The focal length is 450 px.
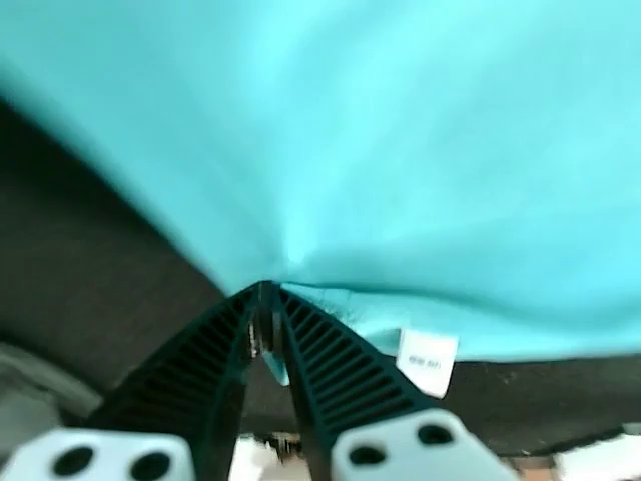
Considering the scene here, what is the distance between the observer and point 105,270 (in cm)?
14.7

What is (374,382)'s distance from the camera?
0.296 ft

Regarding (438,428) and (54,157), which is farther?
(54,157)

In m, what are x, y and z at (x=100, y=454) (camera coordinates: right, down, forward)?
(-0.032, 0.034, 0.070)

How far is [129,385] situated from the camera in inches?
3.47

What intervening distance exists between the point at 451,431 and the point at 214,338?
0.053m

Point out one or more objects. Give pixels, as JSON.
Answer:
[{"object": "teal shirt", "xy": [401, 150]}]

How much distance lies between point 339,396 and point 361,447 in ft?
0.045

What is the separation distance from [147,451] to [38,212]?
0.088 m

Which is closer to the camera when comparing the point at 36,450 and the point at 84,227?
the point at 36,450

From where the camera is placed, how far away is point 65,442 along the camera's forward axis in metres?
0.072

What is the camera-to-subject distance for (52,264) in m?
0.144

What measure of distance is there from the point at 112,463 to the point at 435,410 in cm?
5.4

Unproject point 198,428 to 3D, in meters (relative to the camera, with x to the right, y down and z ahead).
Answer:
(-0.020, 0.034, 0.081)

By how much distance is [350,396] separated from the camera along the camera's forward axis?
0.088 m

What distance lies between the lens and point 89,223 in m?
0.134

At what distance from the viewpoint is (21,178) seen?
122 millimetres
